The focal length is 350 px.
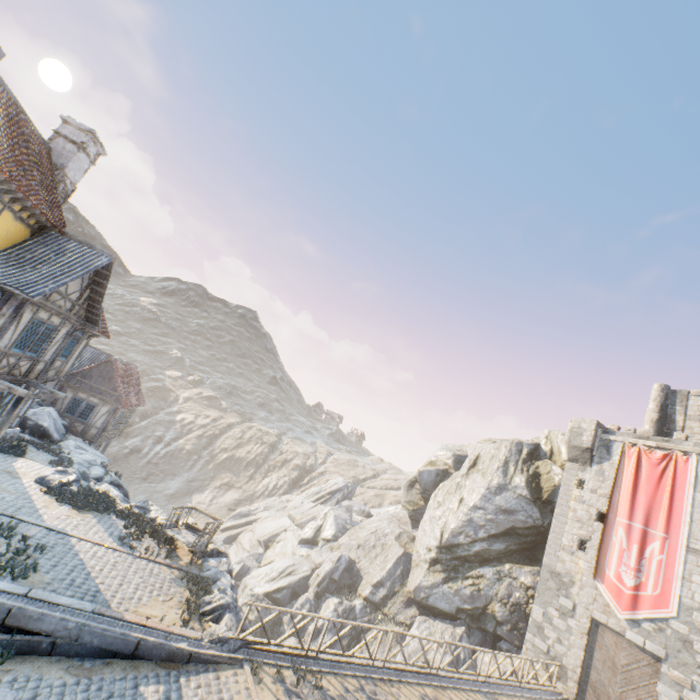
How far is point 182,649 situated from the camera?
9656 mm

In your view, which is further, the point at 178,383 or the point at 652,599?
the point at 178,383

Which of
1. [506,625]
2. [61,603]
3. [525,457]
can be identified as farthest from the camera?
[525,457]

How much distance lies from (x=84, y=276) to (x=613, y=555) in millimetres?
29209

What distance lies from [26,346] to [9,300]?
225 cm

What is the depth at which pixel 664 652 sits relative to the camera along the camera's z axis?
52.0 ft

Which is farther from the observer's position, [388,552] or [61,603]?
[388,552]

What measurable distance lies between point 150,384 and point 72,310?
5710 cm

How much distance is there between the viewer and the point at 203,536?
15.7m

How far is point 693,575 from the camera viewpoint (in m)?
16.3

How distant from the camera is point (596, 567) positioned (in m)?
19.2

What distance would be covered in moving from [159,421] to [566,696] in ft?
187

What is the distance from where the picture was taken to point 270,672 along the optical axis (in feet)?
33.4

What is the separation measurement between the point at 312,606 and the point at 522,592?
16.2m

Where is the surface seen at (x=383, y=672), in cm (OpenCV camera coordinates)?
(120, 1162, 1262)

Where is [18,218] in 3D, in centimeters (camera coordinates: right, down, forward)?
(-1178, -468, 1242)

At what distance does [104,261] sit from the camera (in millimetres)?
14250

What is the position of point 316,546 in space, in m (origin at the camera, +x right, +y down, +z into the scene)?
(-3.46, 20.33, 36.25)

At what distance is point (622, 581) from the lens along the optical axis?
17984 mm

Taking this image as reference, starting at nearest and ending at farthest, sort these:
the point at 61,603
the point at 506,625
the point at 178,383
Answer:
the point at 61,603
the point at 506,625
the point at 178,383

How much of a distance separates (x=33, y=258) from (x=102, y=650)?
1290 centimetres

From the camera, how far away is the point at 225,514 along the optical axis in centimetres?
4525

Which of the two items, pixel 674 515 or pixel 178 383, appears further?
pixel 178 383
